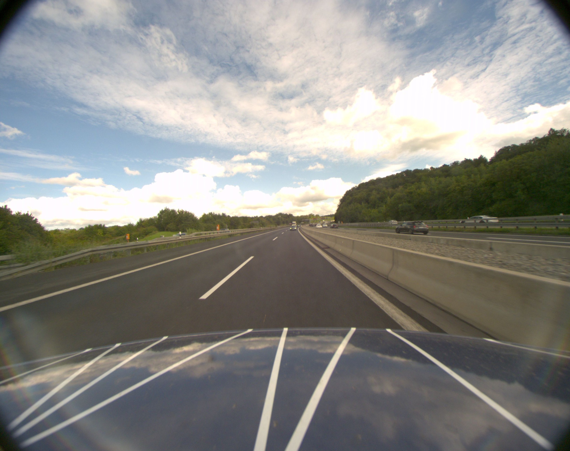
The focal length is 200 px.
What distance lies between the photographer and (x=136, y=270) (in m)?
8.28

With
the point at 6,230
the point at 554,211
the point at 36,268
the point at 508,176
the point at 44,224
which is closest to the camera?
the point at 36,268

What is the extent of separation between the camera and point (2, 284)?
22.6 ft

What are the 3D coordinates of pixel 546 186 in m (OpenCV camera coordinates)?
(50.27, -7.99, 38.60)

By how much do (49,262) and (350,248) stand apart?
583 inches

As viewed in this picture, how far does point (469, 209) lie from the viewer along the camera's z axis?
174ft

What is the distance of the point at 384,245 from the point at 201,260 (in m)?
8.67

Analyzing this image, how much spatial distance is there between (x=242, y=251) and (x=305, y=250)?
171 inches

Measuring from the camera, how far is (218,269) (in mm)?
7909

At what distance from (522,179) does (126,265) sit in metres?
67.4

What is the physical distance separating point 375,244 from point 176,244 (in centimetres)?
1901

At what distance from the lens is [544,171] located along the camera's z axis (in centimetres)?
3996

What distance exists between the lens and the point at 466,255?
5397 millimetres

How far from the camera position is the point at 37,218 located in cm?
5069

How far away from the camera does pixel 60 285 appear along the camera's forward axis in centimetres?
624

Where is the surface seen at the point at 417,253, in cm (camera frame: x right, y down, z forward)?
(406, 81, 619)

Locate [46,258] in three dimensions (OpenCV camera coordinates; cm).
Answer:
(-1181, 151, 988)

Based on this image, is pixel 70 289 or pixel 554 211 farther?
pixel 554 211

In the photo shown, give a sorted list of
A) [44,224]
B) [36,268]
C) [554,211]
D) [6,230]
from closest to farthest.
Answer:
[36,268] → [6,230] → [554,211] → [44,224]

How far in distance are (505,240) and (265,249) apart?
1605 cm

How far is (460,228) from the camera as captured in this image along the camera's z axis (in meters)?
24.7

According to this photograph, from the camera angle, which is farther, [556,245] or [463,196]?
[463,196]
